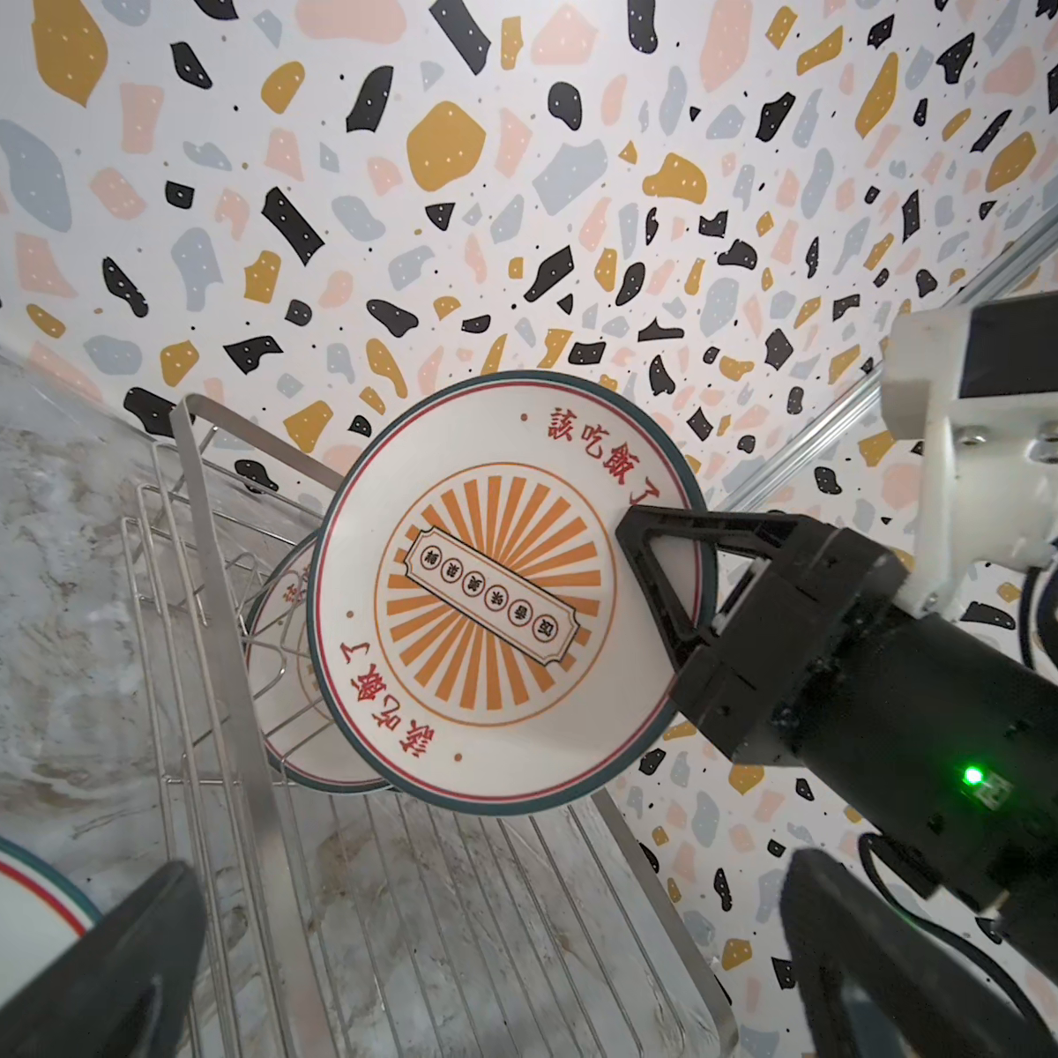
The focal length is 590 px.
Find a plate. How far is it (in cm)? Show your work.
Pixel: (493, 666)
Opposite edges: (466, 810), (532, 371)
Span in pixels = √((532 − 466)² + (810 − 371)²) = 444 px
Physical span ≈ 18.0 cm
Distance = focal length × physical span / span in pixels = 590 × 18.0 / 444 = 23.9 cm
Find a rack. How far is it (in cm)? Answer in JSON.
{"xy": [410, 927], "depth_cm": 37.0}
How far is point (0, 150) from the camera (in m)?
0.390
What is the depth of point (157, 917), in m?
0.082
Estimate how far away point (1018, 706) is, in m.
0.144
